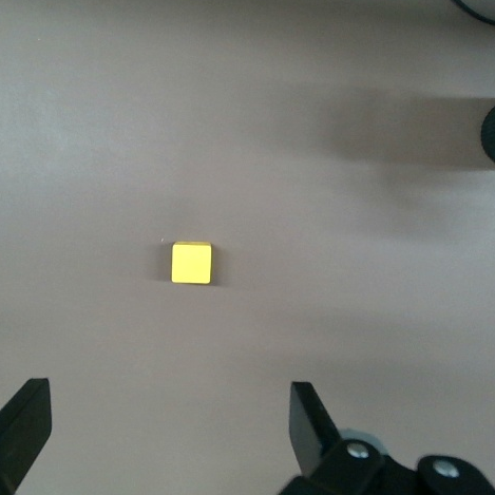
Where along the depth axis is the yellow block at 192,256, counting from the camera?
Somewhere near 52.8 cm.
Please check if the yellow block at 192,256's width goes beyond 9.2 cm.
no
